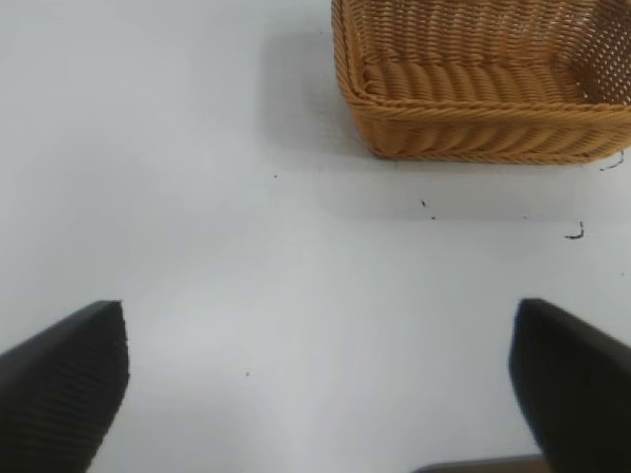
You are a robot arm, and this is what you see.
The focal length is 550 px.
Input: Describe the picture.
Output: A brown woven basket sits on a pale, mostly bare surface with a few small dark marks, and dark gripper parts show at the lower left and right edges.
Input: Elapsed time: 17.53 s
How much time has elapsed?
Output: 17.53 seconds.
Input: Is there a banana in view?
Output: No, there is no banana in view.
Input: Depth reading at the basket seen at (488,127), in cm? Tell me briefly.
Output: Its depth is about 37.2 cm.
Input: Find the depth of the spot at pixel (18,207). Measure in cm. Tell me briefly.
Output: 39.1 cm, roughly.
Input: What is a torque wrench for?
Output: It tightens bolts or nuts to a set torque.
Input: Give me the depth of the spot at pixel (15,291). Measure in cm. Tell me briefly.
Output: Estimated at 35.2 cm.
